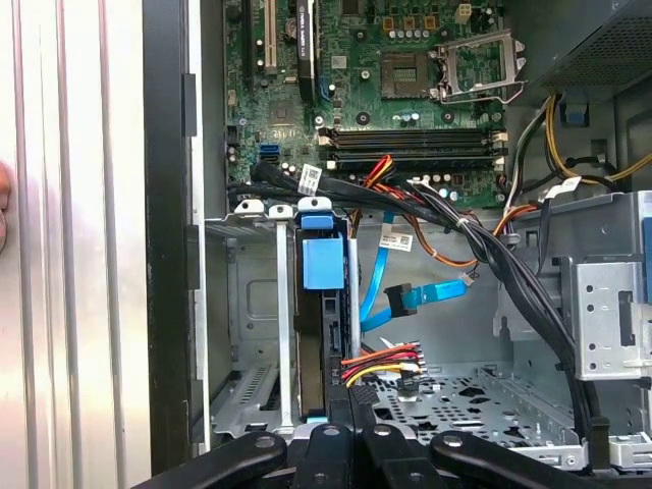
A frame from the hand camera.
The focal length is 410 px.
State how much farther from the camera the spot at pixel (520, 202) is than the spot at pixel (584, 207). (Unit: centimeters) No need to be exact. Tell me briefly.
Roughly 12 centimeters.
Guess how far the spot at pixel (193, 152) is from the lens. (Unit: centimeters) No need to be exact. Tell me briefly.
I'd estimate 20 centimeters.
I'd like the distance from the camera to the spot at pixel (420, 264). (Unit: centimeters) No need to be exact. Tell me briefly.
Its depth is about 37 centimeters.
